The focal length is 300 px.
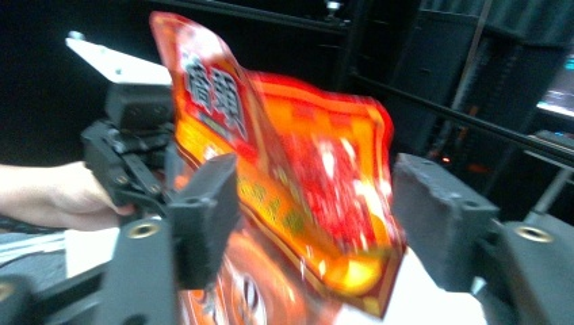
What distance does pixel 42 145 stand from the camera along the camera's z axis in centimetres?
103.5

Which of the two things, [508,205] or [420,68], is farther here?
[508,205]

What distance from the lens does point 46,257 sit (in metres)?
1.144

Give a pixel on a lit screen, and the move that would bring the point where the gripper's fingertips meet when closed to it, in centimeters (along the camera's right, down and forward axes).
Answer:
[558,87], offset (116.8, -32.9, 115.3)

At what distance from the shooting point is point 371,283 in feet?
0.443

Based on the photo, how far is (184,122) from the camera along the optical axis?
7.25 inches

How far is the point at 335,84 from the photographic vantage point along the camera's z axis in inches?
60.56

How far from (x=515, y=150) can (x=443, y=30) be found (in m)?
0.683

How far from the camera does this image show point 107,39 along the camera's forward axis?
0.957 metres

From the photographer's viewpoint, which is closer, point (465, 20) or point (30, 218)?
point (30, 218)

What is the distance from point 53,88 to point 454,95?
1.772 m

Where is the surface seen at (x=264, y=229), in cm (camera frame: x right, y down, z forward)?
(-1.2, 3.7, 16.2)

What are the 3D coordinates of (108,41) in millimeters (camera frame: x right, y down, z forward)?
(-584, -397, 961)

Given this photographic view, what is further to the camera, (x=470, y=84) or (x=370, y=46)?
(x=470, y=84)

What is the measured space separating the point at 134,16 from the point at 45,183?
919 mm

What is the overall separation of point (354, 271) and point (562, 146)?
3.796ft

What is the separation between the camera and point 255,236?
16.4cm

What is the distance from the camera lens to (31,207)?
0.261 meters
